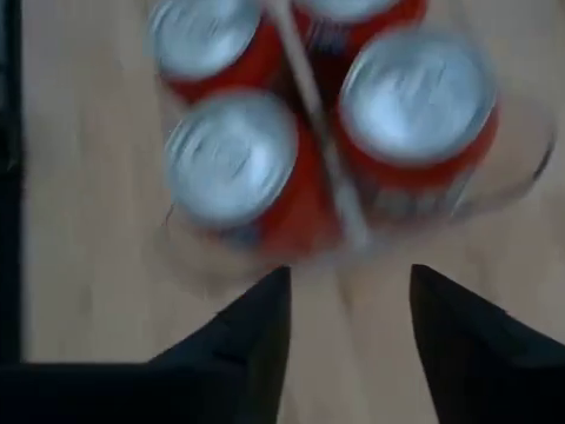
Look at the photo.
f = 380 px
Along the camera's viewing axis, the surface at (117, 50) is 35.2cm out.
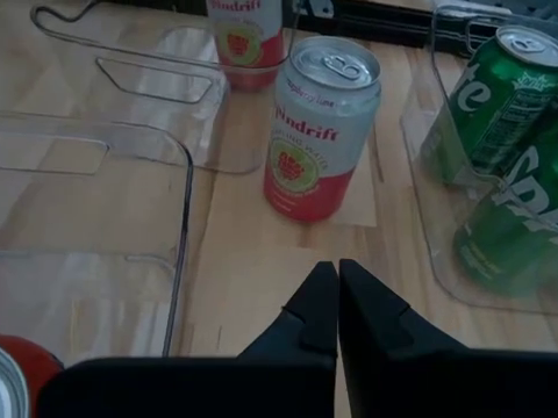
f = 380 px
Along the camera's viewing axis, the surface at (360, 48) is 23.6cm out.
